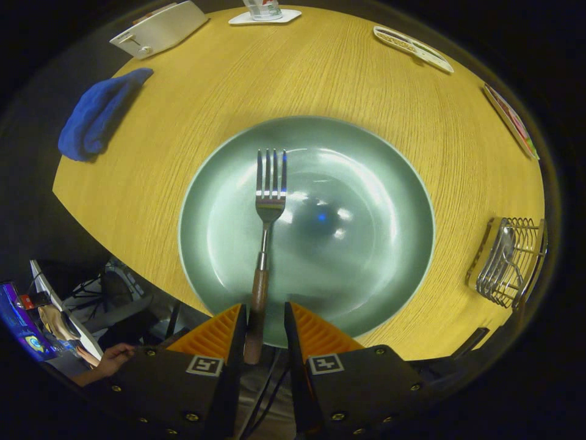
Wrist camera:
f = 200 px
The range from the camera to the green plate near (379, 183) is 16.1 cm.
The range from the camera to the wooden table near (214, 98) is 18.2 cm.
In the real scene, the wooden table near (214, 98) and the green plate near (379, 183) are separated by 20.9 cm, point to point.
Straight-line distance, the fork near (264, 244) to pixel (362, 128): 13.1 cm.
